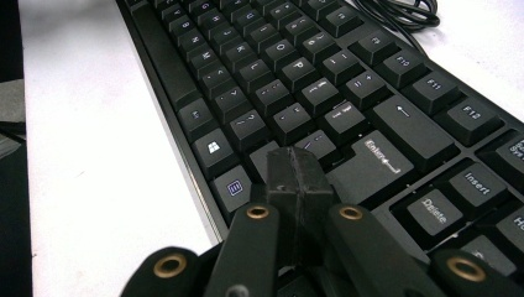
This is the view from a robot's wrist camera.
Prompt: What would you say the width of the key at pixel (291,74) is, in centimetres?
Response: 1.7 centimeters

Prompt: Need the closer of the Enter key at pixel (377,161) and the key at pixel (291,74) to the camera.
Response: the Enter key

